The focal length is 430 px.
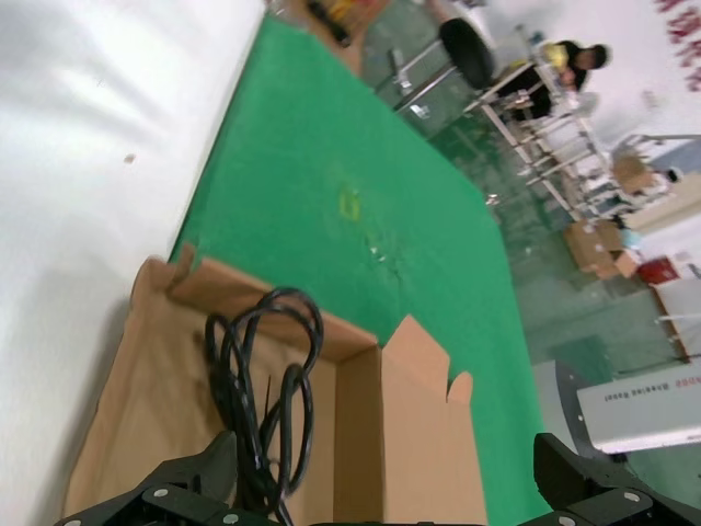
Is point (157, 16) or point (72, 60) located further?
point (157, 16)

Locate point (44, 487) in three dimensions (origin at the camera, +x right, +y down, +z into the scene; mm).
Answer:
(-163, 117, 224)

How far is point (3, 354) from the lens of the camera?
235 mm

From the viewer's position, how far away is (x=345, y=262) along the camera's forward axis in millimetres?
482

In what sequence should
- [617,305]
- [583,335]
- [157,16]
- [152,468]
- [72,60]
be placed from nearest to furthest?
[152,468] → [72,60] → [157,16] → [583,335] → [617,305]

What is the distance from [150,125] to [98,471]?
0.278 meters

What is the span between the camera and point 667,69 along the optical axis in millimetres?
4152

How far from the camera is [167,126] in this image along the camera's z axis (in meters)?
0.386

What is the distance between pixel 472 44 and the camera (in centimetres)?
197.0

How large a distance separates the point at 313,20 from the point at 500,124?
315.5cm

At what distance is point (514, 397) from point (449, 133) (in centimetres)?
326.7

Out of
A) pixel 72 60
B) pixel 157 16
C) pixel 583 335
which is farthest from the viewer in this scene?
pixel 583 335

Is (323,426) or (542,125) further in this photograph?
(542,125)

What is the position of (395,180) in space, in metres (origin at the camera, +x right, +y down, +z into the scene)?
(0.065, -0.130, 0.653)

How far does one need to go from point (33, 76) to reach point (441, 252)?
0.526 meters

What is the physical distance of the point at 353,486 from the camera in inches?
13.18

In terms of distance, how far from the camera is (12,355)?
0.238m

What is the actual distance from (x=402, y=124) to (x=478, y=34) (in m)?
1.503

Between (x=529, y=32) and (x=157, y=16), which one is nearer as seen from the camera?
(x=157, y=16)

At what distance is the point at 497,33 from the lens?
4.007 m

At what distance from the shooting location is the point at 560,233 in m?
4.586

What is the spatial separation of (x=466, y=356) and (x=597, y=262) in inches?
181.04

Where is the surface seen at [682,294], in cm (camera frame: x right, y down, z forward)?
(450.8, 39.2, 579.4)
